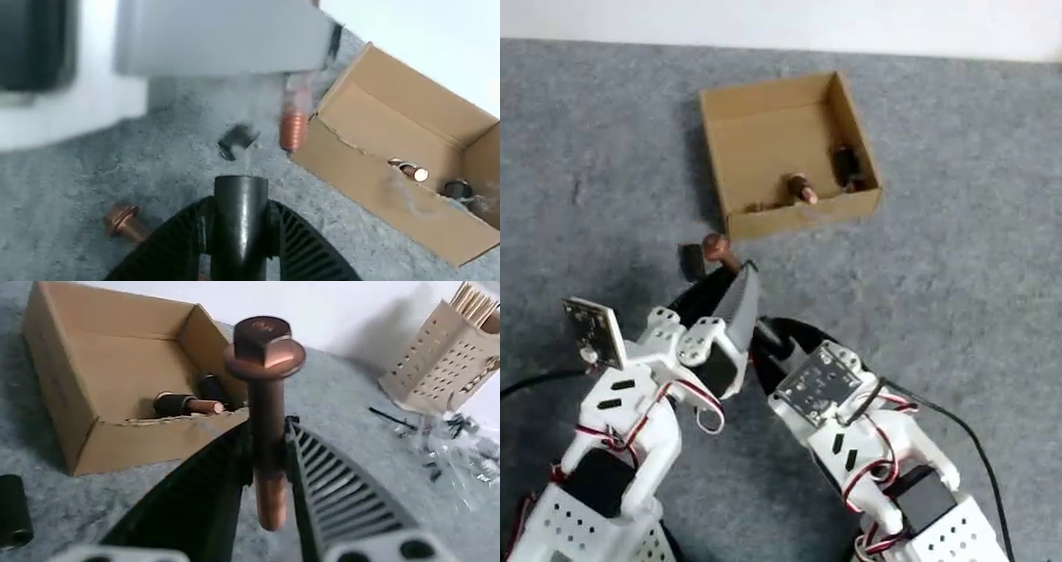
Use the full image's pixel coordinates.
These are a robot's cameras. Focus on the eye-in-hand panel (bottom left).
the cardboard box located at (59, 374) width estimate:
159 millimeters
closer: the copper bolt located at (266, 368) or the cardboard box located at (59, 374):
the copper bolt
